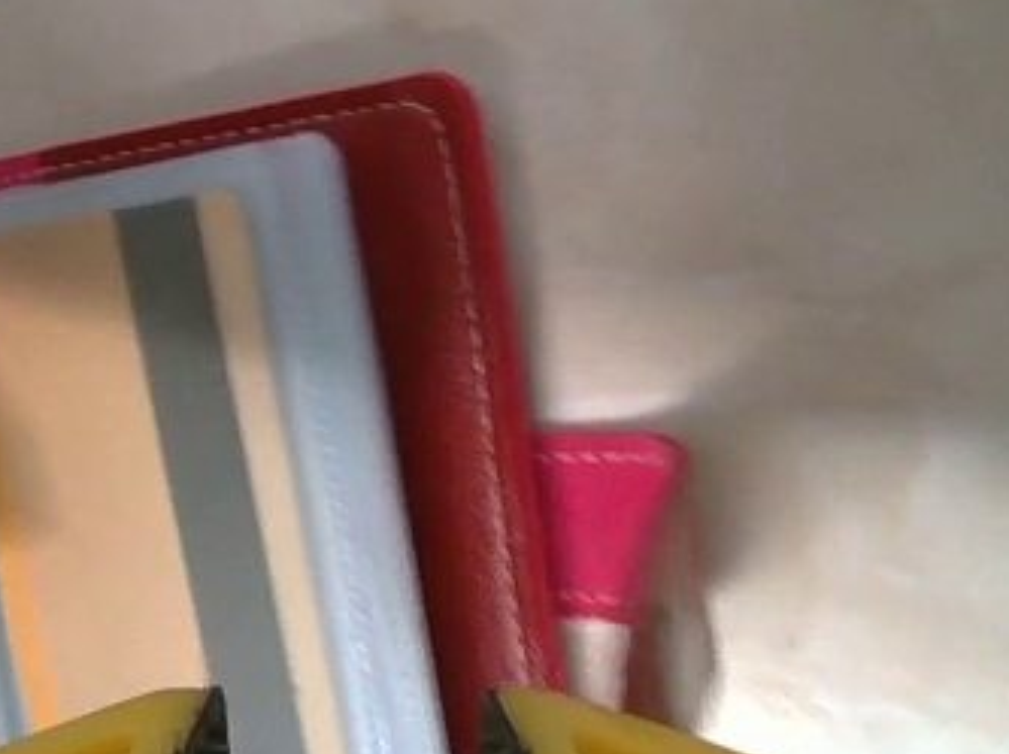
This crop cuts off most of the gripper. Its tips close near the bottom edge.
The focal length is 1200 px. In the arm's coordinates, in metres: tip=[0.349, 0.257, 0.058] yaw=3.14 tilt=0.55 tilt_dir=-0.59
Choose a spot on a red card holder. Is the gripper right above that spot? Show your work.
Red card holder: at (413, 146)
Where the gripper would land: (532, 562)
Offset right in the picture ≈ -0.015 m
Offset up in the picture ≈ 0.046 m
Picture right, in the arm's axes = (cos(yaw), sin(yaw)) = (cos(3.14), sin(3.14)) = (-1.000, 0.002)
Picture up, in the arm's axes = (-sin(yaw), cos(yaw)) = (-0.002, -1.000)
Move = offset right × picture right + offset up × picture up = -0.015 × (-1.000, 0.002) + 0.046 × (-0.002, -1.000) = (0.015, -0.046) m
New position = tip + move = (0.349, 0.257) + (0.015, -0.046) = (0.364, 0.211) m
Distance to move = √(0.015² + (-0.046)²) = 0.048 m
Lined up (within 0.02 m)? 0.048 ≥ 0.02, so no
